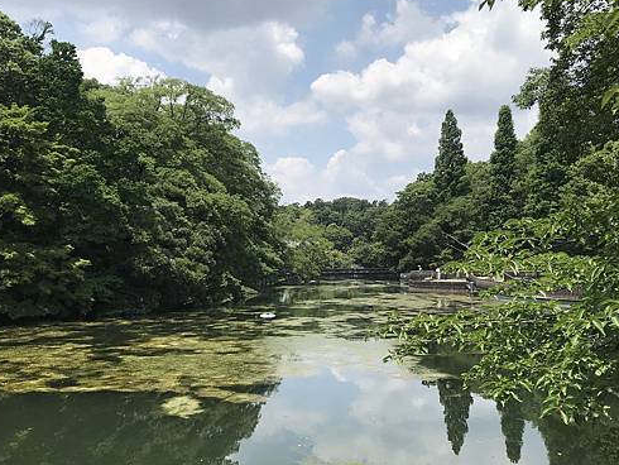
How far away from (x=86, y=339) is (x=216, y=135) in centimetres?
2315

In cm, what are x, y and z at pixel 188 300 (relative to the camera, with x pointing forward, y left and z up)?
(2864, 626, -351)

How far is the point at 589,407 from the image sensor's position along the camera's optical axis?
325 cm

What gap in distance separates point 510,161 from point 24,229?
1434 inches

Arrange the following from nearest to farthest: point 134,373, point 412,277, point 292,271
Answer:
point 134,373 → point 412,277 → point 292,271

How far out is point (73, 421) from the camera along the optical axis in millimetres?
9565

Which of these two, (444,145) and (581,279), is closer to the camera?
(581,279)

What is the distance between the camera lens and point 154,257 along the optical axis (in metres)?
24.1

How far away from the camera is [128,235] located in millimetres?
24290

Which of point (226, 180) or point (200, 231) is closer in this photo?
point (200, 231)

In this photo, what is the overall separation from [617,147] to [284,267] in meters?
47.0

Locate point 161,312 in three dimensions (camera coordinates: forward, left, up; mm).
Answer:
(26211, 7035, -3802)

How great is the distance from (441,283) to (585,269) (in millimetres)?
38747

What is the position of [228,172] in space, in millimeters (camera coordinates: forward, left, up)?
(40061, 5937, 4385)

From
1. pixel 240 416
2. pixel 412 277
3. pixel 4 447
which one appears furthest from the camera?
pixel 412 277

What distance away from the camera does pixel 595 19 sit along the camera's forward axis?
4526mm

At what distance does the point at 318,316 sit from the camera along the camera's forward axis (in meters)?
26.5

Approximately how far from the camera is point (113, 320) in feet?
75.3

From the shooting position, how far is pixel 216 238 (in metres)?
29.6

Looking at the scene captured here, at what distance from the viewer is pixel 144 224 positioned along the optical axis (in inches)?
981

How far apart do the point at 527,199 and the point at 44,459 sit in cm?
3607

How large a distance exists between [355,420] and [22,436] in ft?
18.6
